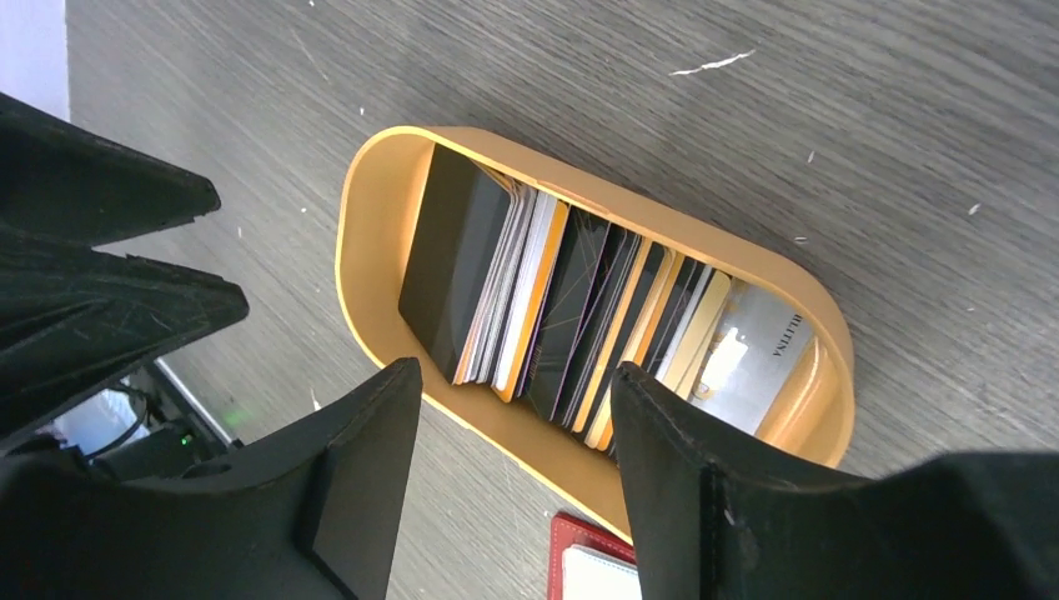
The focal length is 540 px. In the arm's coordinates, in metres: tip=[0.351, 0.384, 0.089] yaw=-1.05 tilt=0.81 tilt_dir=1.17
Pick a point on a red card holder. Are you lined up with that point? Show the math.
Red card holder: at (571, 531)
Spot straight below the gripper: (589, 328)
Error right in the image ≈ -0.018 m
Error up in the image ≈ -0.107 m
Image right, in the arm's axes = (cos(yaw), sin(yaw)) = (cos(-1.05), sin(-1.05)) = (0.498, -0.867)
Image up, in the arm's axes = (-sin(yaw), cos(yaw)) = (0.867, 0.498)
Move = error right × image right + error up × image up = -0.018 × (0.498, -0.867) + (-0.107) × (0.867, 0.498) = (-0.102, -0.038) m
New position = tip + move = (0.351, 0.384) + (-0.102, -0.038) = (0.249, 0.346) m
Distance to move = √((-0.102)² + (-0.038)²) = 0.109 m
Lined up (within 0.02 m)? 0.109 ≥ 0.02, so no
